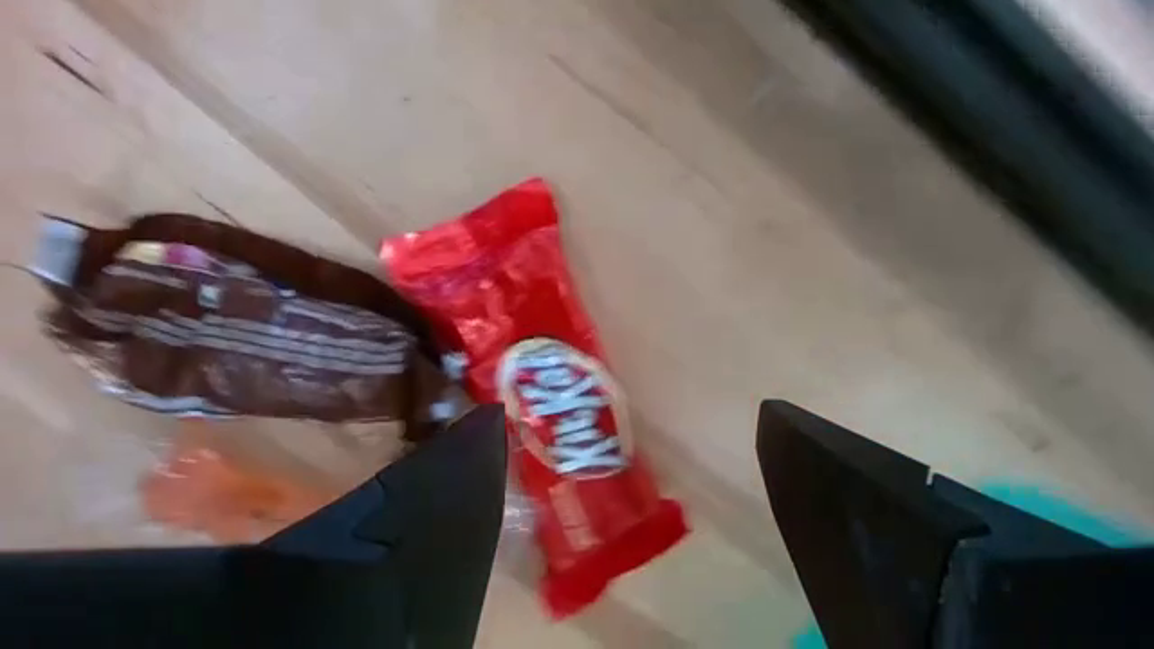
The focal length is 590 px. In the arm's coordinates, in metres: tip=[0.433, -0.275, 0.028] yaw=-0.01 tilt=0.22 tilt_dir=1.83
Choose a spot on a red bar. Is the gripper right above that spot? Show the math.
Red bar: at (554, 406)
Where the gripper would land: (640, 385)
Gap right in the picture ≈ -0.018 m
Gap up in the picture ≈ 0.000 m
Picture right, in the arm's axes = (cos(yaw), sin(yaw)) = (cos(-0.01), sin(-0.01)) = (1.000, -0.010)
Picture up, in the arm's axes = (-sin(yaw), cos(yaw)) = (0.010, 1.000)
Move = gap right · picture right + gap up · picture up = -0.018 · (1.000, -0.010) + 0.000 · (0.010, 1.000) = (-0.018, 0.000) m
Goal = tip + move = (0.433, -0.275) + (-0.018, 0.000) = (0.415, -0.275) m
Distance to move = √((-0.018)² + 0.000²) = 0.018 m
Lined up (within 0.02 m)? 0.018 < 0.02, so yes
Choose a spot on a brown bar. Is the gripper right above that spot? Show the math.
Brown bar: at (244, 338)
Where the gripper would land: (640, 385)
Gap right in the picture ≈ -0.077 m
Gap up in the picture ≈ 0.015 m
Picture right, in the arm's axes = (cos(yaw), sin(yaw)) = (cos(-0.01), sin(-0.01)) = (1.000, -0.010)
Picture up, in the arm's axes = (-sin(yaw), cos(yaw)) = (0.010, 1.000)
Move = gap right · picture right + gap up · picture up = -0.077 · (1.000, -0.010) + 0.015 · (0.010, 1.000) = (-0.077, 0.016) m
Goal = tip + move = (0.433, -0.275) + (-0.077, 0.016) = (0.356, -0.259) m
Distance to move = √((-0.077)² + 0.016²) = 0.079 m
Lined up (within 0.02 m)? 0.079 ≥ 0.02, so no
